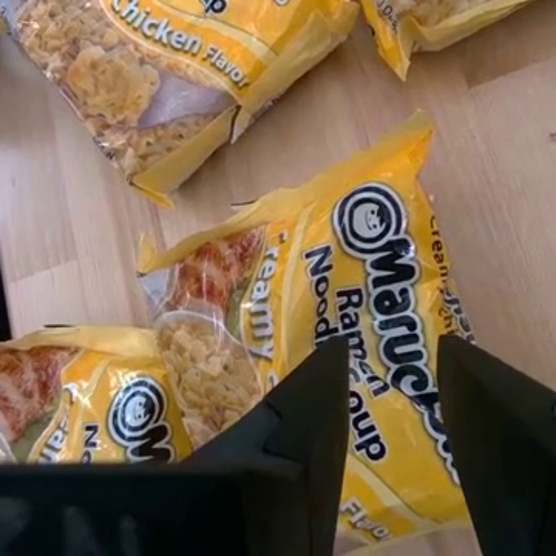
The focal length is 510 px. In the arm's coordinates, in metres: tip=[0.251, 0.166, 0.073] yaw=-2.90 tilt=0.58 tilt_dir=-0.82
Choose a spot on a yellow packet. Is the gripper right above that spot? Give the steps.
Yellow packet: pixel (352, 315)
Spot straight below the gripper: (431, 360)
Gap right in the image ≈ -0.023 m
Gap up in the image ≈ 0.014 m
Image right, in the arm's axes = (cos(yaw), sin(yaw)) = (cos(-2.90), sin(-2.90)) = (-0.971, -0.239)
Image up, in the arm's axes = (-sin(yaw), cos(yaw)) = (0.239, -0.971)
Move = gap right * image right + gap up * image up = -0.023 * (-0.971, -0.239) + 0.014 * (0.239, -0.971) = (0.026, -0.008) m
Goal = tip + move = (0.251, 0.166) + (0.026, -0.008) = (0.277, 0.158) m
Length of the move = sqrt(0.026^2 + (-0.008)^2) = 0.027 m
Lined up (within 0.02 m)? 0.027 >= 0.02, so no
